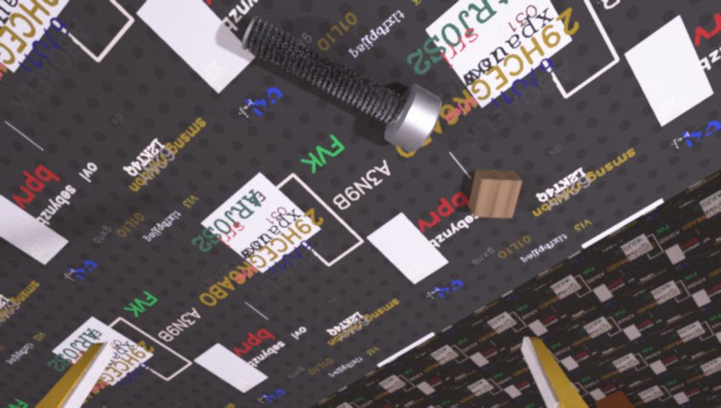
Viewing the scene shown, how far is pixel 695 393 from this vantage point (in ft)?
6.193

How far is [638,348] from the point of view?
1736 millimetres

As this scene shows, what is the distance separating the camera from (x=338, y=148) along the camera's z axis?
0.292 metres

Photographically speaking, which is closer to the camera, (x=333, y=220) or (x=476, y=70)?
(x=476, y=70)

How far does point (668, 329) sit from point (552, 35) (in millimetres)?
1903

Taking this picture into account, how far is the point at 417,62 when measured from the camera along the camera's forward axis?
264 mm

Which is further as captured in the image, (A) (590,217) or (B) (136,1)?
(A) (590,217)

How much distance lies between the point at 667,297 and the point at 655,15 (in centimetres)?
173.0

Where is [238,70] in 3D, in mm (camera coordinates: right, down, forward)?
(-76, -83, 265)

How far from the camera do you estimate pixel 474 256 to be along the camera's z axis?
339 millimetres

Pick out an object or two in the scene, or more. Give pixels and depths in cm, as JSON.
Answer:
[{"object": "block", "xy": [494, 193], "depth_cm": 29.3}, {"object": "bolt", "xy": [354, 87], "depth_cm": 24.4}]

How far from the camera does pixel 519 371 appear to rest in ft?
5.884

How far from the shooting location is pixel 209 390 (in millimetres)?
415

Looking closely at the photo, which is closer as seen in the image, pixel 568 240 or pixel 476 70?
pixel 476 70

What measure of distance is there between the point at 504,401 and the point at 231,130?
199.5 cm

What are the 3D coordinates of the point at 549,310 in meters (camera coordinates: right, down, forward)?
(0.723, 0.408, 1.625)

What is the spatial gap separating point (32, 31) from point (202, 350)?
0.277 metres

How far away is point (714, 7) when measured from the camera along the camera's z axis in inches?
9.90
